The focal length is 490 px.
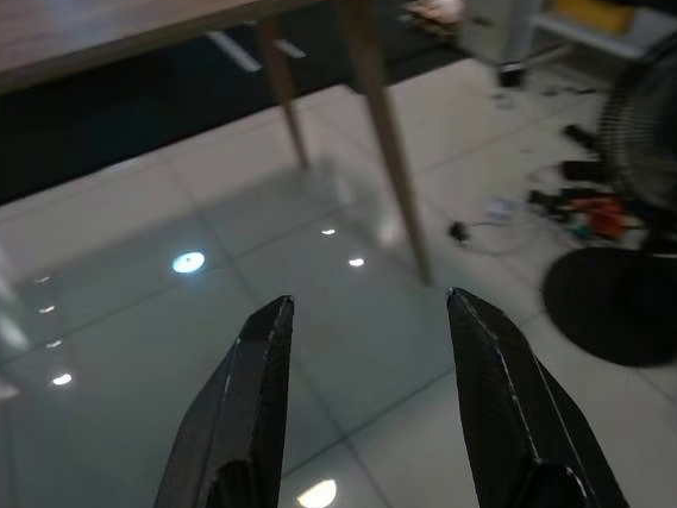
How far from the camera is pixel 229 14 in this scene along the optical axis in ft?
1.493

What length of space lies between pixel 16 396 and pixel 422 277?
0.851m

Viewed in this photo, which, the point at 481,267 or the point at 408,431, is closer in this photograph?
the point at 408,431

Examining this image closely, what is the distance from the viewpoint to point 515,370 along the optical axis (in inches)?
3.12

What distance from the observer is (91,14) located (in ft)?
1.541

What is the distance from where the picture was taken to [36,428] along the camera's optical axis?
0.897m

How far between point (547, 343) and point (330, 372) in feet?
1.390

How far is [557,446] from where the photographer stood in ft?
0.226

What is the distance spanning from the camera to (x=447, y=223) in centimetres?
119.5

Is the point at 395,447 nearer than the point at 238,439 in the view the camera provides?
No

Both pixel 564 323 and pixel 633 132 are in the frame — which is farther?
pixel 564 323

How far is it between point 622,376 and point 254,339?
3.195 ft

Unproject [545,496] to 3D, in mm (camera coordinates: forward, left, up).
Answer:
(69, -29, -35)

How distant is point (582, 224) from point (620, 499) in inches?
47.54

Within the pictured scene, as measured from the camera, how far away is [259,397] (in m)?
0.078

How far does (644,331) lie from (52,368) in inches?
46.32

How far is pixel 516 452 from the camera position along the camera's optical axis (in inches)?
2.84

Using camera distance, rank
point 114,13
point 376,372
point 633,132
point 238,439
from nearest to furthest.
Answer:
point 238,439, point 114,13, point 633,132, point 376,372

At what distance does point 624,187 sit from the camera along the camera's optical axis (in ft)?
2.504

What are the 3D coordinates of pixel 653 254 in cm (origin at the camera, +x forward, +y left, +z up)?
(87.6, -57.2, 0.0)

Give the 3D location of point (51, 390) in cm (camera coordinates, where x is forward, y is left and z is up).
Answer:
(94.9, 56.5, -27.0)

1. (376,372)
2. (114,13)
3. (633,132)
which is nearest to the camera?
(114,13)
